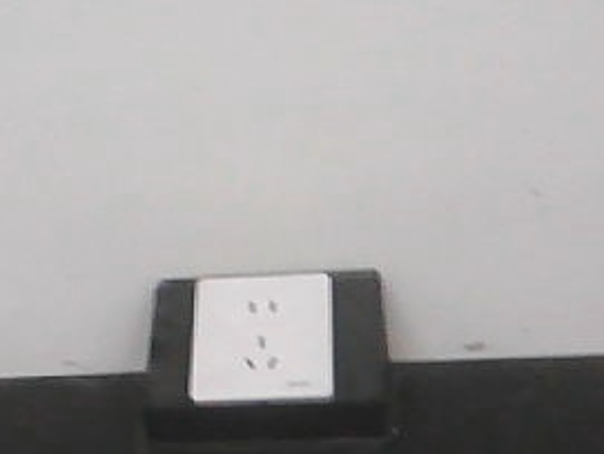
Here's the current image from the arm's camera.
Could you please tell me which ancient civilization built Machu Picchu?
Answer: The Inca
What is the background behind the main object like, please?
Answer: A plain, pale grey surface above a dark strip
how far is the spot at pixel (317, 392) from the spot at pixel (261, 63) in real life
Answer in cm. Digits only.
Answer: 20.4
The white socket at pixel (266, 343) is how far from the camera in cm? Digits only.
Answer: 68.2
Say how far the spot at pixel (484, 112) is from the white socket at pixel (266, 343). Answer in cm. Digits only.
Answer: 19.6
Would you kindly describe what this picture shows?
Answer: A white five-hole power socket is set in a dark mount, with a plain pale surface above it and a dark band along the bottom.
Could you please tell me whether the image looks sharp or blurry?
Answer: The image looks somewhat blurry, with soft edges and little fine detail.
